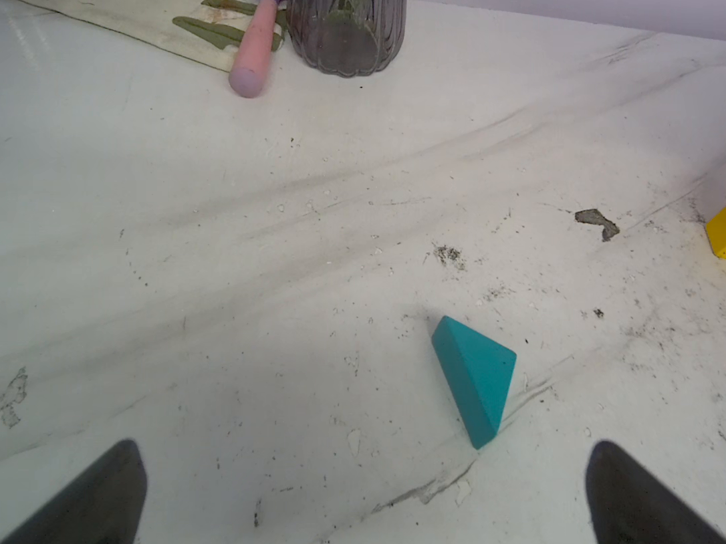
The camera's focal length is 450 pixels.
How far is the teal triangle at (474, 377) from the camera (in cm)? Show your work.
Actual span ~ 3.7 cm
Opposite edges: (449, 387), (515, 362)
Span in pixels = sqrt((515 - 449)**2 + (387 - 362)**2) = 71 px
Depth = focal length * actual span / span in pixels = 450 * 3.7 / 71 = 23.5 cm
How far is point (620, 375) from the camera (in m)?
0.261
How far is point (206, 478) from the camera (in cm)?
20.6
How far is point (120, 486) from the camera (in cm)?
8.7
